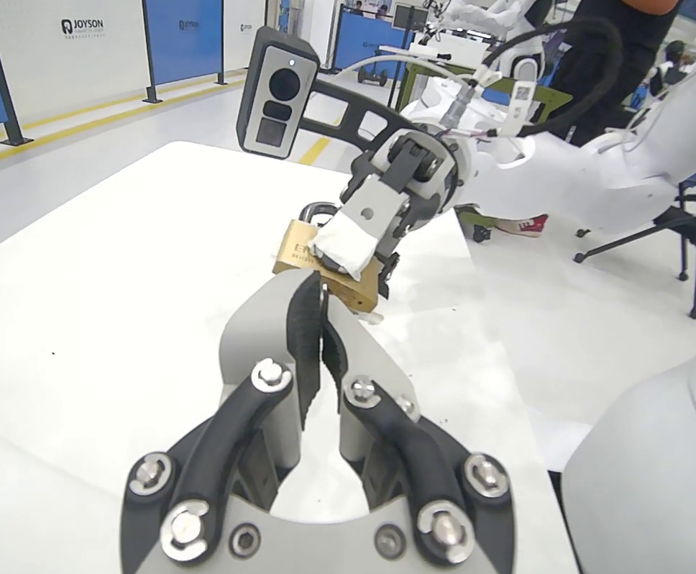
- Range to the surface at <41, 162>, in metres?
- Estimated at 1.827 metres.
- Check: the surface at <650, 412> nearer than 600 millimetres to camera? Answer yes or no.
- yes
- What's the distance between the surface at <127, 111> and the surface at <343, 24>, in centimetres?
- Roughly 368.9 centimetres.
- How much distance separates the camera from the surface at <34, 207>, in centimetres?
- It's roughly 149.8 centimetres from the lens.
